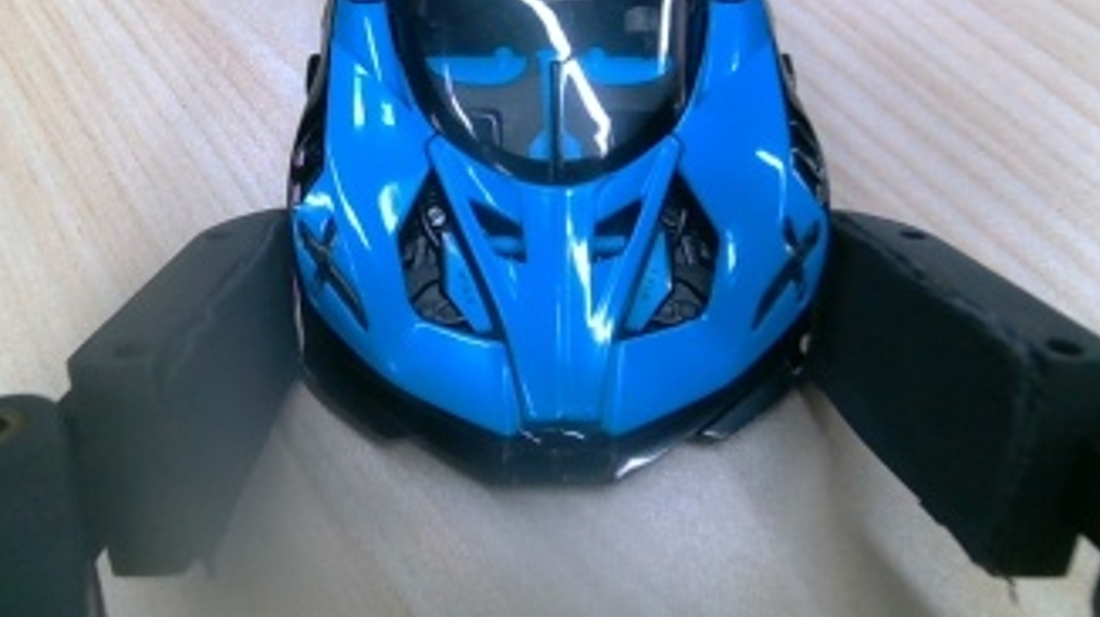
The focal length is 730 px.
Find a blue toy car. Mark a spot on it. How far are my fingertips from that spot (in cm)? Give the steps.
Where the fingertips would meet: pixel (548, 268), depth ≈ 11.2 cm
Blue toy car: pixel (558, 170), depth ≈ 7.9 cm
Forward = object depth − fingertip depth = 7.9 − 11.2 = -3.3 cm
Right of the fingertips ≈ -0.2 cm
Down from the fingertips ≈ -1.3 cm
Distance = √(forward² + right² + down²) = √((-3.3)² + (-0.2)² + (-1.3)²) = 3.6 cm
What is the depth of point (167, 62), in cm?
13.2
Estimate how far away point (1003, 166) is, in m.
0.119
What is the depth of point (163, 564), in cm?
6.6
